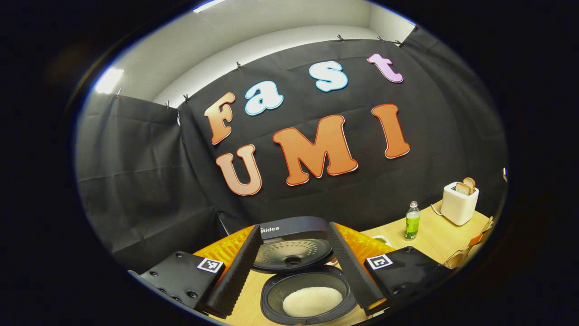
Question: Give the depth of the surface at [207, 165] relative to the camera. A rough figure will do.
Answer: 0.87 m.

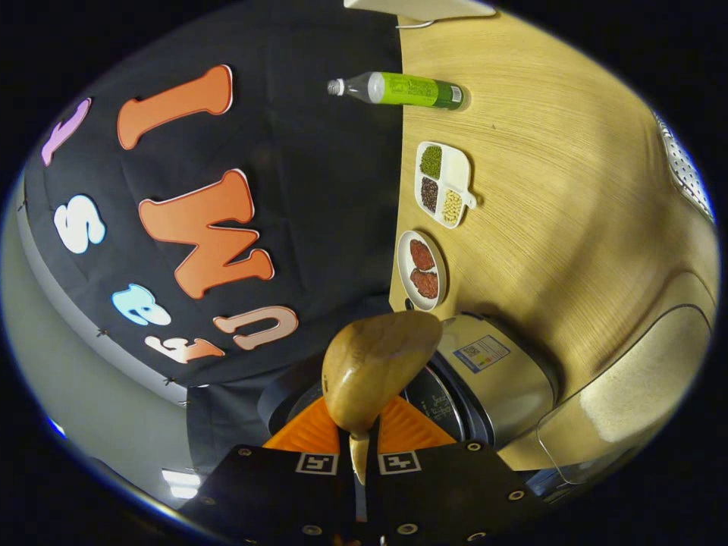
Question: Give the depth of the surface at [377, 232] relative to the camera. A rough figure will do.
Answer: 0.69 m.

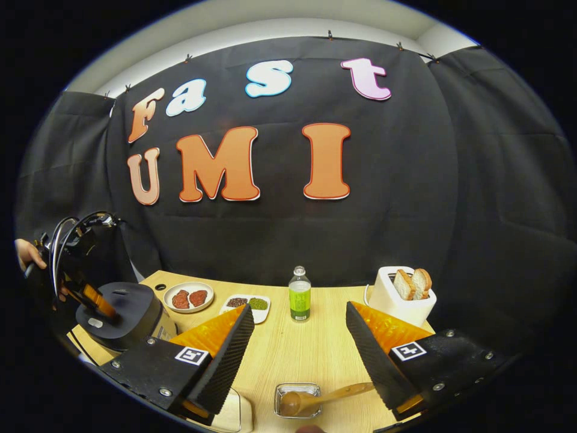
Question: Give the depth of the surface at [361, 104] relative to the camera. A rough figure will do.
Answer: 0.54 m.

